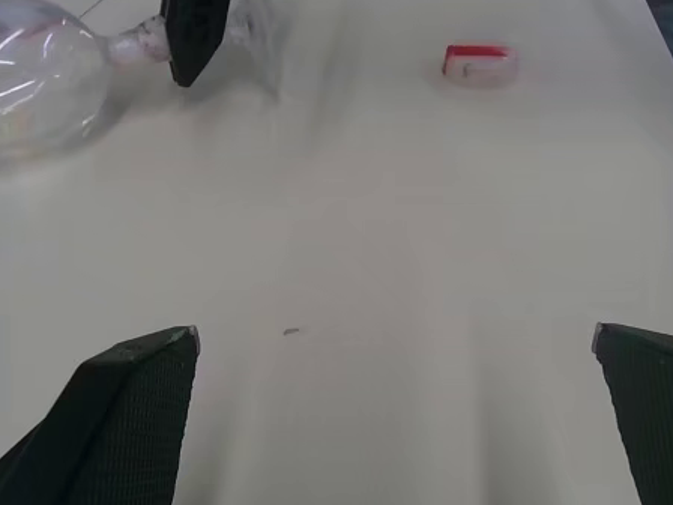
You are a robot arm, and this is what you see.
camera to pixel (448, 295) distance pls Pixel (448, 295) sits about 20.1 centimetres away.
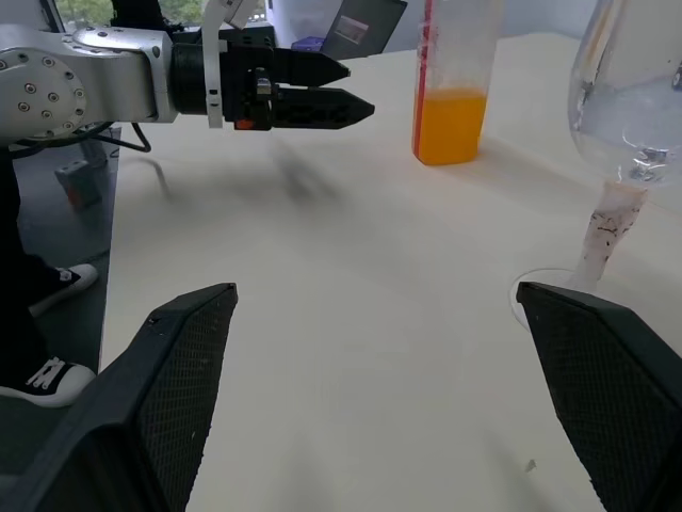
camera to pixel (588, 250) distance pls Pixel (588, 250) sits about 20.9 centimetres away.
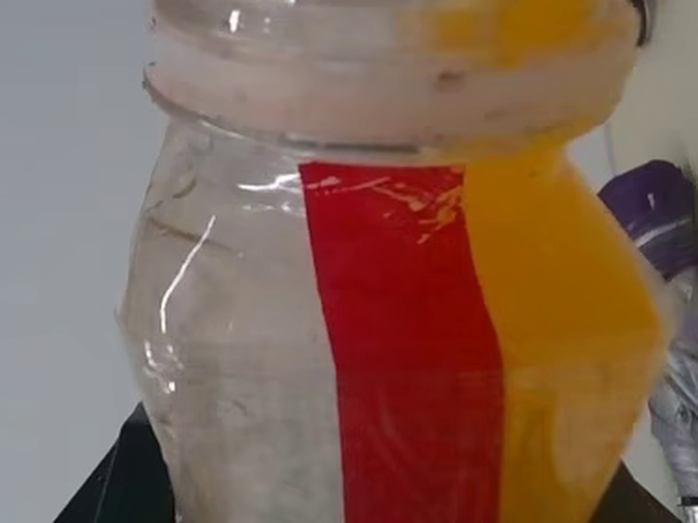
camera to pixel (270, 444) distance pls Pixel (270, 444) sits about 5.9 centimetres away.
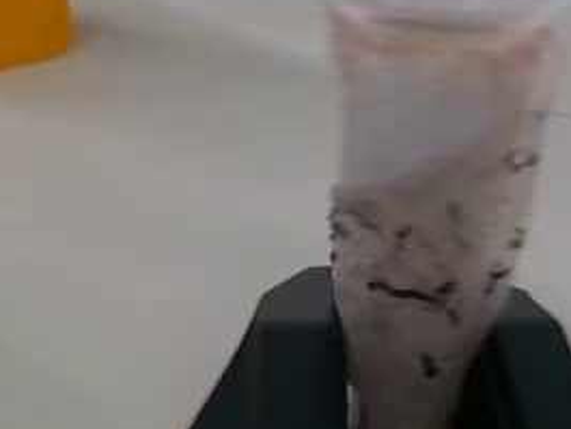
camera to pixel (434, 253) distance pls Pixel (434, 253) sits about 6.7 centimetres away.
